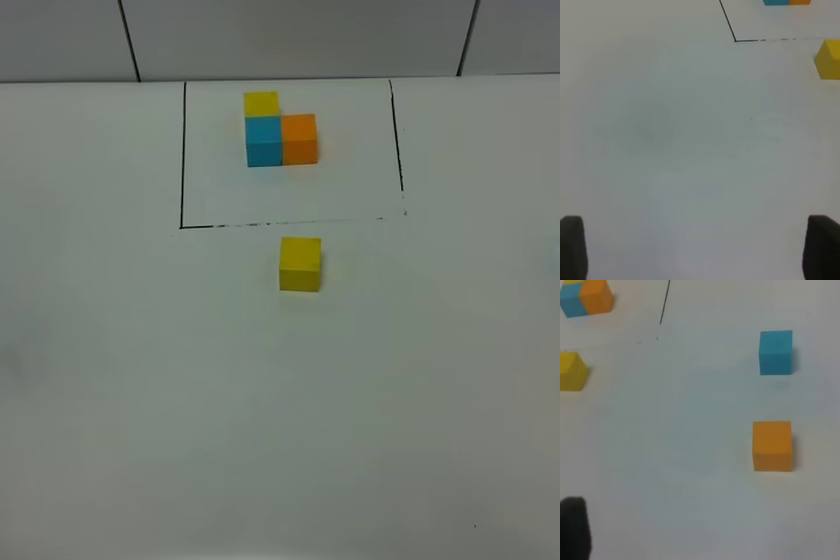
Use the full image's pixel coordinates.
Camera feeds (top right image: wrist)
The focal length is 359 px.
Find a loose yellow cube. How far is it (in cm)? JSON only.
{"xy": [836, 59], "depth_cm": 47.7}
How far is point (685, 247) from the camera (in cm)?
34.0
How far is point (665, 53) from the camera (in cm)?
49.5
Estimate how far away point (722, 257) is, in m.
0.339
